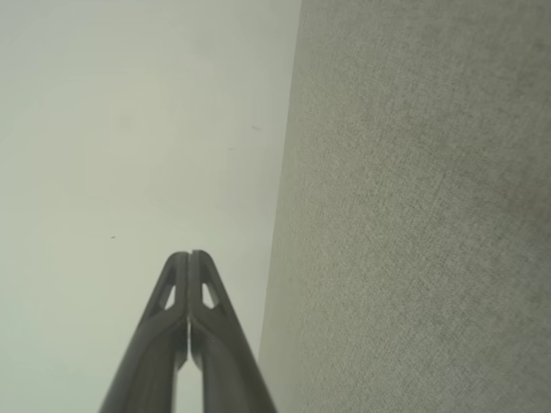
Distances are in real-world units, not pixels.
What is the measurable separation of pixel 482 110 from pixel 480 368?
0.357 ft

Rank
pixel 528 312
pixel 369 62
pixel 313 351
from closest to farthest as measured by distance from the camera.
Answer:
pixel 528 312, pixel 369 62, pixel 313 351

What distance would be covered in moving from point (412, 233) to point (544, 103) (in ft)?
0.273

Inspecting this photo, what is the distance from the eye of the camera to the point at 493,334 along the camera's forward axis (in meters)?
0.162

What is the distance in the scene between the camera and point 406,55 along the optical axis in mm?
220

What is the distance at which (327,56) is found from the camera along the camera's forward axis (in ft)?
1.071

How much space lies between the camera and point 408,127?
8.51 inches

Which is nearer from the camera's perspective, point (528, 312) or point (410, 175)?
point (528, 312)

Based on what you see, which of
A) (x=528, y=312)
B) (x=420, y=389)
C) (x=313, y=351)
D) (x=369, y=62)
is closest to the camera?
(x=528, y=312)

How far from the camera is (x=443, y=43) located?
0.193 metres

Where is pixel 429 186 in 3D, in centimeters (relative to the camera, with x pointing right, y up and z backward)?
(7.4, 0.9, -19.9)

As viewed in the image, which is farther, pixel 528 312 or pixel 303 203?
pixel 303 203

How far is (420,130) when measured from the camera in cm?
20.7

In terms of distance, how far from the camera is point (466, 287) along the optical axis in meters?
0.175

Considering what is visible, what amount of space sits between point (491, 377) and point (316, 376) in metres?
0.196

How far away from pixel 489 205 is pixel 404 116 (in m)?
0.074

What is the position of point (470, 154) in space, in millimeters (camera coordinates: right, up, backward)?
(82, 21, -176)

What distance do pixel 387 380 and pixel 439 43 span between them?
0.185m

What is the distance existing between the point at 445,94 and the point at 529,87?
0.042 metres

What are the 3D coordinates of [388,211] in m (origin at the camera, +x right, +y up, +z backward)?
(0.065, -0.004, -0.232)

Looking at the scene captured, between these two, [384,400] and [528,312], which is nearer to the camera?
[528,312]

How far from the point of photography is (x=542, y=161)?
14.7cm

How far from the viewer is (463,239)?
6.99 inches
